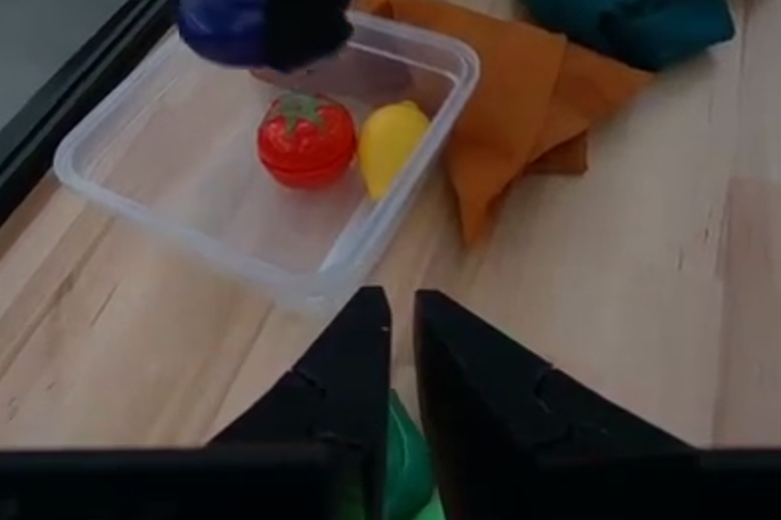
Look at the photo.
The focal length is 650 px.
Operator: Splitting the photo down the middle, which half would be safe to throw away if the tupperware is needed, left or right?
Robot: right
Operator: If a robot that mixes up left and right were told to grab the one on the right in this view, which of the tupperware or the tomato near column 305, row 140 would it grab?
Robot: the tupperware
